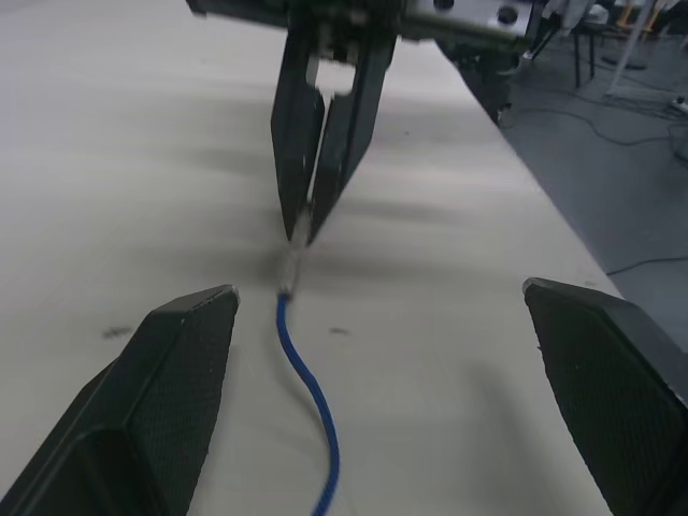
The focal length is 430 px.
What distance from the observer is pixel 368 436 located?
0.101m

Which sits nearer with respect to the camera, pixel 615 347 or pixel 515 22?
pixel 615 347

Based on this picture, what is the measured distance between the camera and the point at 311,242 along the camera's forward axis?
0.145 meters

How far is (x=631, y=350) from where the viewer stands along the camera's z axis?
0.212 ft

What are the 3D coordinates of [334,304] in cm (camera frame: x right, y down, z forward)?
(-0.3, 1.5, 13.1)

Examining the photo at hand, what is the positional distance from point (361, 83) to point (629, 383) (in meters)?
0.111

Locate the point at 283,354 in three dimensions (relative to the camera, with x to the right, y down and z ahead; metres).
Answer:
(-0.017, 0.026, 0.116)

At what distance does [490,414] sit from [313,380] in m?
0.046

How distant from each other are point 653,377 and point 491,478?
49 millimetres

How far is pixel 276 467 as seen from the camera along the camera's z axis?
9.4 cm

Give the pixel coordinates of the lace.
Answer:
[312, 385]

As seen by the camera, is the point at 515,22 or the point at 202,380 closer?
the point at 202,380

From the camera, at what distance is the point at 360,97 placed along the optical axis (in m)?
0.135

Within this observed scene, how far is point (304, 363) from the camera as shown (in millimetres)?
113

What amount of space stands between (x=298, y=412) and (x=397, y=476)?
0.027m

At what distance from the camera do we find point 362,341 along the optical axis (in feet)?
0.403

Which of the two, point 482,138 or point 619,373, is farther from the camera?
point 482,138

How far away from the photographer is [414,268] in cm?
14.7
